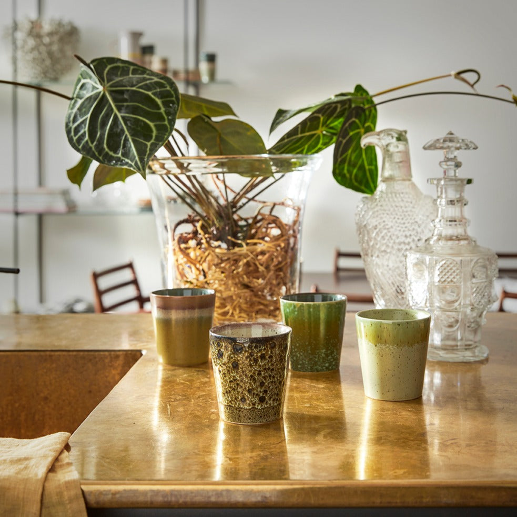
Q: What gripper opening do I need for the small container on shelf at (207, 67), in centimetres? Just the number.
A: 5.0
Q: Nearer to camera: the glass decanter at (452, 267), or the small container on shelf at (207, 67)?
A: glass decanter
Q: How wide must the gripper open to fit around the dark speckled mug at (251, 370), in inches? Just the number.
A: 2.5
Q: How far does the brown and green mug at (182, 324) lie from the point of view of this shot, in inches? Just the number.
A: 44.1
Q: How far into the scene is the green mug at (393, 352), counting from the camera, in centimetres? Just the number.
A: 99.5
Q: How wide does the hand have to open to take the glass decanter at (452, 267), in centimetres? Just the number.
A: 9.7
